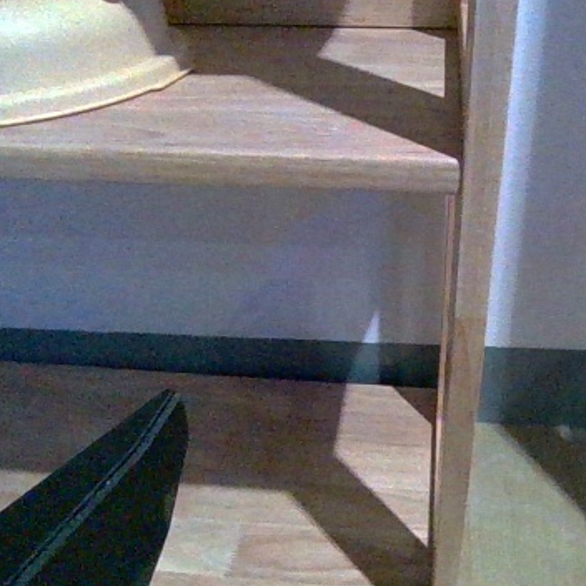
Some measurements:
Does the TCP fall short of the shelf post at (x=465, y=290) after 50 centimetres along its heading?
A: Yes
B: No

B

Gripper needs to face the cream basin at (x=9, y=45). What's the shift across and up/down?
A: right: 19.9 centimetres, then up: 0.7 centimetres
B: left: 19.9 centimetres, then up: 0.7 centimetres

B

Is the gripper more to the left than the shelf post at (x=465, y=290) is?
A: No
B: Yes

B

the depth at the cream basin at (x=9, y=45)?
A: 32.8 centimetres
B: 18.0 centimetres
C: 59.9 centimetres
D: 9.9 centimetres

A

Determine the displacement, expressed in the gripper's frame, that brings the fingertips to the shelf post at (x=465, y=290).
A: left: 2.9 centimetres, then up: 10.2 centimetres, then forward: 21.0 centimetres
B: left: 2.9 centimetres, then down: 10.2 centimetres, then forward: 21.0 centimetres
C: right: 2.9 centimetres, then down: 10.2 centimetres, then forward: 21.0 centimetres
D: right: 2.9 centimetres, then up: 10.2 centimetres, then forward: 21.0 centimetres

C

